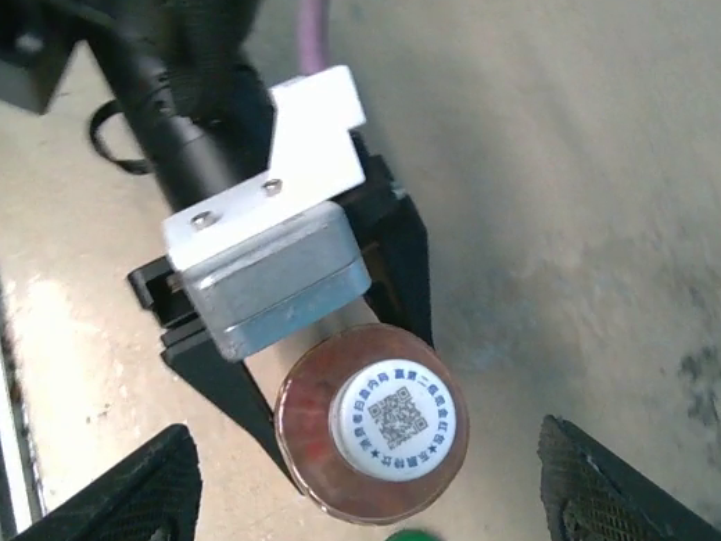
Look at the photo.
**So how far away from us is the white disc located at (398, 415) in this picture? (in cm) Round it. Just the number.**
13

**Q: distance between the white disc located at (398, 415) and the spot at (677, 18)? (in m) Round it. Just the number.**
0.44

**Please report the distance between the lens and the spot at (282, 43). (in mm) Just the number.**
379

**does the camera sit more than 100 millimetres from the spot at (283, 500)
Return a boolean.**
true

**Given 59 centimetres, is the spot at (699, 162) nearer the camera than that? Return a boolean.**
true

